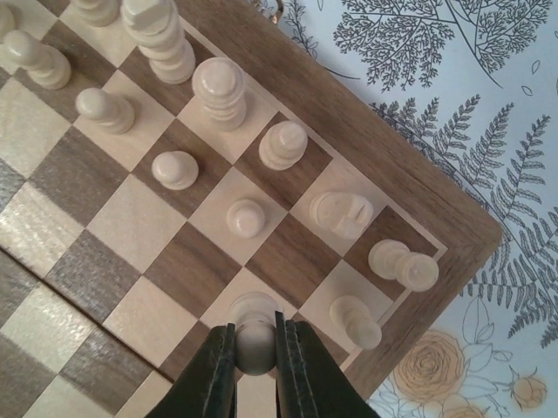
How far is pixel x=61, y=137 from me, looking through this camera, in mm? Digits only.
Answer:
147
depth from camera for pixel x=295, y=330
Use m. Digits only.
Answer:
0.086
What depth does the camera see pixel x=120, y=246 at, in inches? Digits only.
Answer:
6.0
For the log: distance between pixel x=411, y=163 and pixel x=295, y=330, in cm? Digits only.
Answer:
10.6
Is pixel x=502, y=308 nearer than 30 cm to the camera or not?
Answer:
Yes.
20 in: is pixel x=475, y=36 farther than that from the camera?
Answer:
No.
